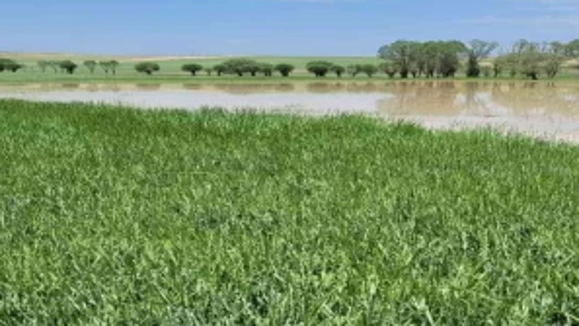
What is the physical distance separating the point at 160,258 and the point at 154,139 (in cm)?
812

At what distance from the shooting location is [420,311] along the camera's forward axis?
335 cm

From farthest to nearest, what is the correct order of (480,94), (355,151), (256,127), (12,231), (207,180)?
(480,94), (256,127), (355,151), (207,180), (12,231)

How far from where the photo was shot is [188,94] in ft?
148

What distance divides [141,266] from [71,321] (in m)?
0.76

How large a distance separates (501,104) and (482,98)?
5346mm

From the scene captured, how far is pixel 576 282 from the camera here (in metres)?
3.76

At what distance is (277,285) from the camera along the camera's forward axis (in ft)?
12.7

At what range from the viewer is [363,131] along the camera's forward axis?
1373cm

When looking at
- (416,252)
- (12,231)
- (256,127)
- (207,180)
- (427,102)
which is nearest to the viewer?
(416,252)

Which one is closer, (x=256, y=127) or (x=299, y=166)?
(x=299, y=166)

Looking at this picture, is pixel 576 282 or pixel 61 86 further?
pixel 61 86

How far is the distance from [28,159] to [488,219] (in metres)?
6.84

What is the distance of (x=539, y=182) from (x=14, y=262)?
500 centimetres

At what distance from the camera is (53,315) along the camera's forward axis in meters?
3.49

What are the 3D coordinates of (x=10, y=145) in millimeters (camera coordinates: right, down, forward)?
(-4302, -254, 11782)

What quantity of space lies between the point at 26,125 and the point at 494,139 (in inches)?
370

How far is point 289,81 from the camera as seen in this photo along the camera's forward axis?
78581 millimetres

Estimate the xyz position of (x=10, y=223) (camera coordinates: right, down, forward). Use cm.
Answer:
(-213, 48, 580)

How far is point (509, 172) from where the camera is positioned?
8.14 m

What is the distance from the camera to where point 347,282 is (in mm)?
3883

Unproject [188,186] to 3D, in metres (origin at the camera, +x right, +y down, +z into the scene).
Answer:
(-1.02, 0.25, 7.51)

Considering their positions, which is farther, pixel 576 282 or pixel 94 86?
pixel 94 86
